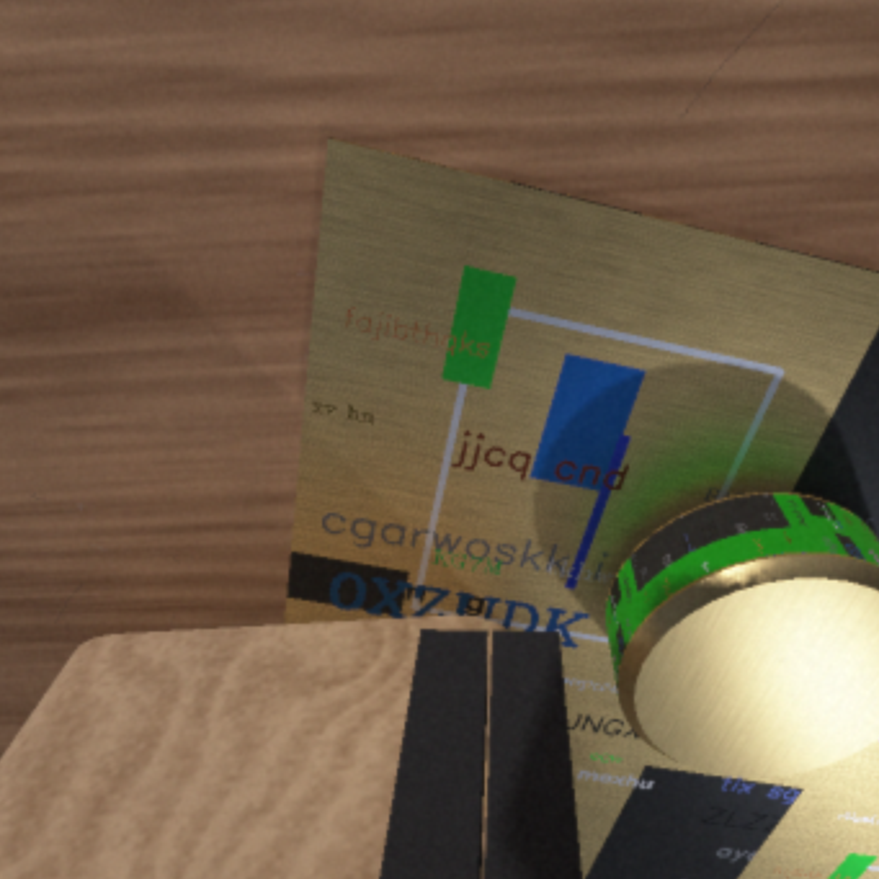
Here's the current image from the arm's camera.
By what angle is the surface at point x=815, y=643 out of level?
0 deg
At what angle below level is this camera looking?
60 deg
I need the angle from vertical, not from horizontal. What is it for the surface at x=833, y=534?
0 deg
